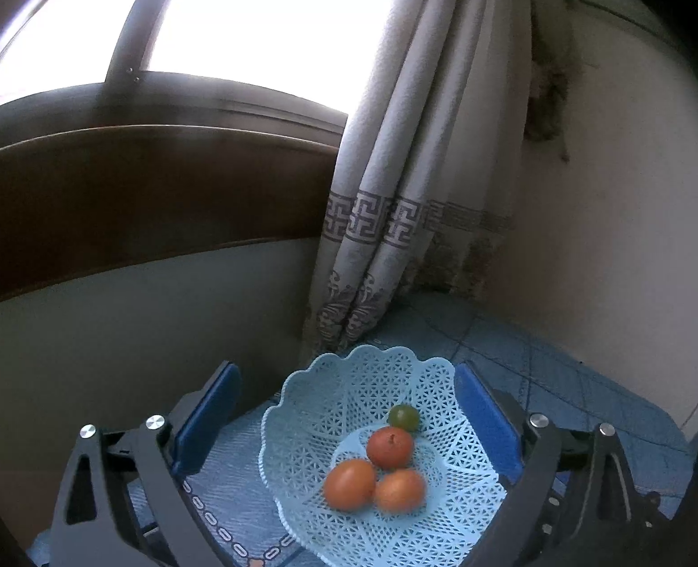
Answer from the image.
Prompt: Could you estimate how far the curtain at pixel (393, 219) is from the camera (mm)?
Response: about 266 mm

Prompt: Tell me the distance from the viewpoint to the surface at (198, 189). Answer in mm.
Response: about 203 mm

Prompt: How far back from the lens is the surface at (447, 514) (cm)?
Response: about 15.1 cm

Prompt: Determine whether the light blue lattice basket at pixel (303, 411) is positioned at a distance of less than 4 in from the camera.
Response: no

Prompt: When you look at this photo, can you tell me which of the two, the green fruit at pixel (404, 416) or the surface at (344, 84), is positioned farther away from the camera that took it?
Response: the surface at (344, 84)

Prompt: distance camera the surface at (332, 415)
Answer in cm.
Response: about 22.6 cm

